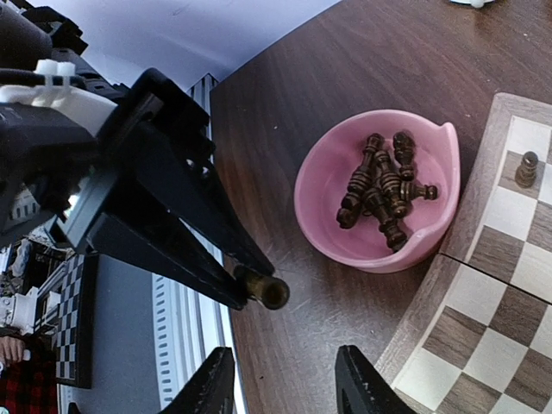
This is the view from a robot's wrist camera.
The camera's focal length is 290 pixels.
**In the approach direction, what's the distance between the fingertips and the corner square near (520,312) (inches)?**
1 in

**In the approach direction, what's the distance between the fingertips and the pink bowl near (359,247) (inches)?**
5 in

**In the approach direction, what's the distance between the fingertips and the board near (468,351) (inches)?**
1 in

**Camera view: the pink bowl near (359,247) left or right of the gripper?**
Right

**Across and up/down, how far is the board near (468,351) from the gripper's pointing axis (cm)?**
11 cm to the right / 4 cm down

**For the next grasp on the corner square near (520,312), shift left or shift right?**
Right

